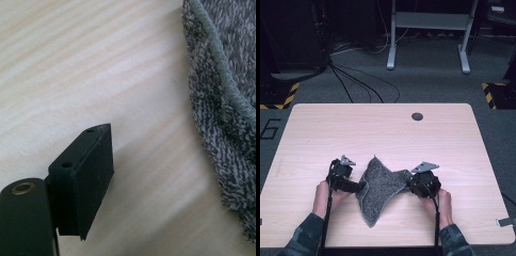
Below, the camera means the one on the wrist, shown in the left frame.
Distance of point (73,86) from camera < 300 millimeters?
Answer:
yes
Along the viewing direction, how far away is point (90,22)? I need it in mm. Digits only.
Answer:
141
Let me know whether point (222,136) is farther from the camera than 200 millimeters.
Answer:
no
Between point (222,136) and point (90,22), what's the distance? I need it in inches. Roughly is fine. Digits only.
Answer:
4
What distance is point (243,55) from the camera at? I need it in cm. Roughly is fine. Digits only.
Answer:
11
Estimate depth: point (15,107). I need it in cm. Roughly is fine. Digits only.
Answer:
13
